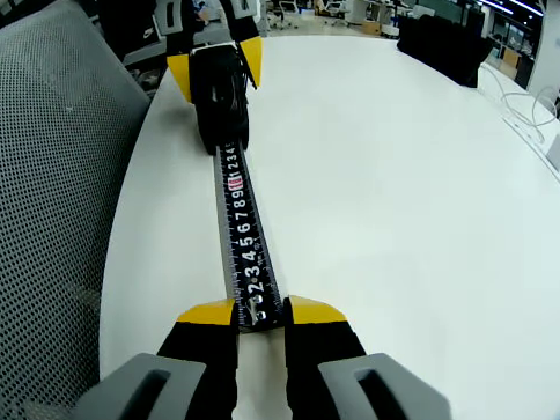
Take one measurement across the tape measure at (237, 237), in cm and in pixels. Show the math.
Physical size ≈ 2.5 cm
Edge pixels: (221, 242), (261, 232)
Size in pixels = √((261 - 221)² + (242 - 232)²) = 41 px
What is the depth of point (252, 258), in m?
0.134
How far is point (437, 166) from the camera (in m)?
0.191
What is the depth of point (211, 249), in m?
0.154
